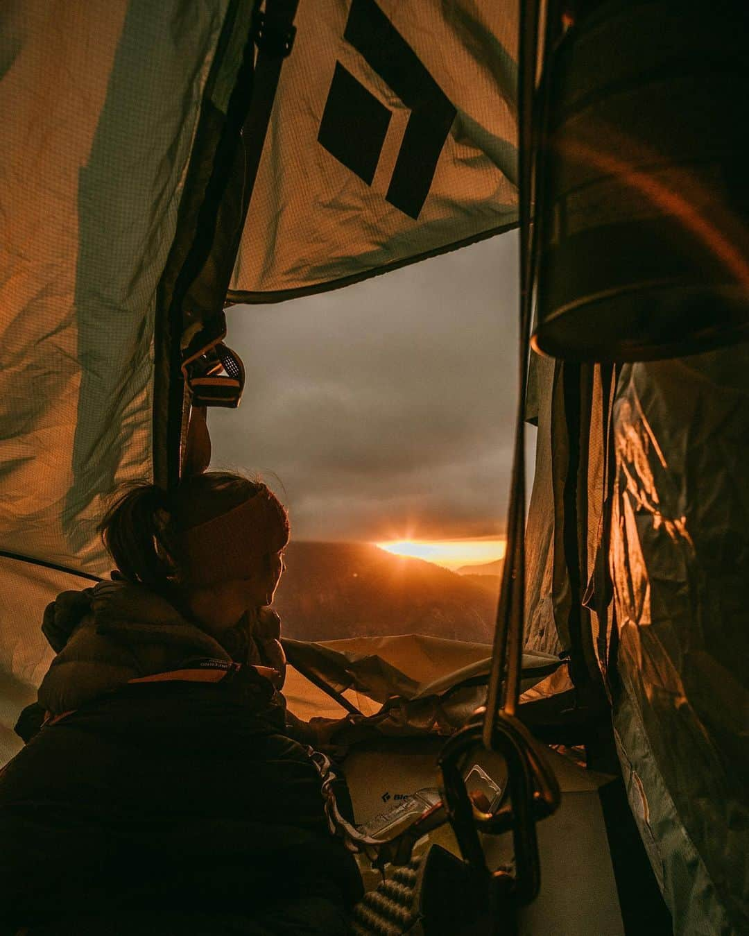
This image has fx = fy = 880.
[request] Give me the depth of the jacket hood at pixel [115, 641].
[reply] 105.5 centimetres
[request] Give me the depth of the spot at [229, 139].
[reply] 108.8 centimetres
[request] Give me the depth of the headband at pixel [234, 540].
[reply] 122.4 centimetres
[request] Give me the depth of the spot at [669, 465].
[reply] 89.7 centimetres
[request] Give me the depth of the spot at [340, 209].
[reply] 131.4 centimetres
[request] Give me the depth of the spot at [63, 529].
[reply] 133.6 centimetres
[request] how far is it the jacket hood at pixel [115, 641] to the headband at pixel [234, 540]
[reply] 23.1 centimetres
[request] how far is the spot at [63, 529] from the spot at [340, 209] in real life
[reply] 63.6 centimetres
